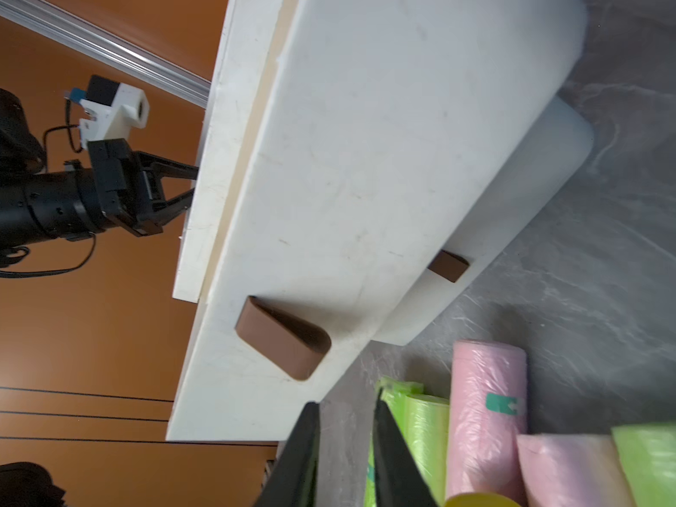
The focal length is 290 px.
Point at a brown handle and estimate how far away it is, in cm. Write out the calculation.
Position in the image: (288, 339)
Edge pixels: (243, 307), (319, 361)
Apparent size = sqrt((319 - 243)^2 + (361 - 307)^2) = 93 px
Physical size: about 3.5 cm
Depth = focal length * physical size / apparent size = 290 * 3.5 / 93 = 10.9 cm
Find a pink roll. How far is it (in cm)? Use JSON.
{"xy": [488, 384], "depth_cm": 19.4}
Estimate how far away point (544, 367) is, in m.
0.206
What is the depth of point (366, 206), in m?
0.094
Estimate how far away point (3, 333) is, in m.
0.499
